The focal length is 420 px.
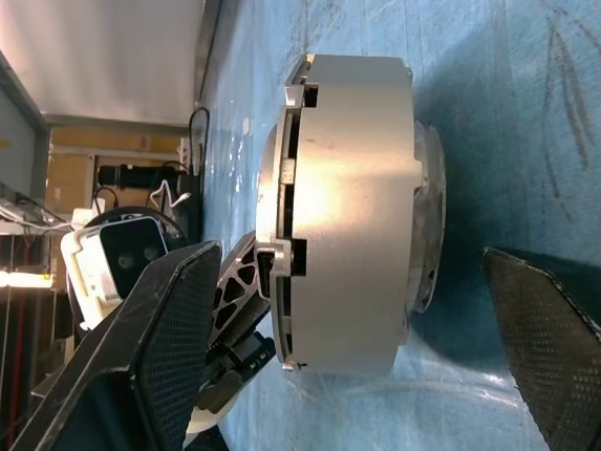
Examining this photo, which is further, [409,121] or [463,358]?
[463,358]

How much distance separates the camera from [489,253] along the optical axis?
99mm

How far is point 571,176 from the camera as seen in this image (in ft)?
0.29

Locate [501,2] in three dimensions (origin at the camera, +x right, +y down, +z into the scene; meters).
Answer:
(0.054, -0.060, 0.109)

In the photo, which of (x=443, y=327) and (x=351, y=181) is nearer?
(x=351, y=181)

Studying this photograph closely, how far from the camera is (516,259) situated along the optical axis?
0.09m

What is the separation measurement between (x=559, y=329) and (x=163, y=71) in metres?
1.01

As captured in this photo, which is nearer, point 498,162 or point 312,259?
point 312,259

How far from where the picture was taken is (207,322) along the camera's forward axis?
0.10 metres

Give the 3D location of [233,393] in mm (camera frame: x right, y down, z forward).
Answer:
(-31, 77, 191)

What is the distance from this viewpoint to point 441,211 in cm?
9.6

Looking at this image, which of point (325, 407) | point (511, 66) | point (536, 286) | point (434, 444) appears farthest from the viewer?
point (325, 407)

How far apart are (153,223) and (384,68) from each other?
0.17 meters

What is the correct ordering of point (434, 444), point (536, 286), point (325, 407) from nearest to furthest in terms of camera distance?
point (536, 286)
point (434, 444)
point (325, 407)

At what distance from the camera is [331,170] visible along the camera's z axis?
86 mm

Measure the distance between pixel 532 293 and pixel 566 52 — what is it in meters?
0.06

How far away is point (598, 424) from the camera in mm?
61

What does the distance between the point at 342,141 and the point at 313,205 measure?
0.01 meters

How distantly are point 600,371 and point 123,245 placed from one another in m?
0.20

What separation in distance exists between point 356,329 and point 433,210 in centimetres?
3.2

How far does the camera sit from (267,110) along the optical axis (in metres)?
0.35

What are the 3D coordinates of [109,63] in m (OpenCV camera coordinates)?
(-0.418, -0.355, 0.894)

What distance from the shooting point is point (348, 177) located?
0.281ft
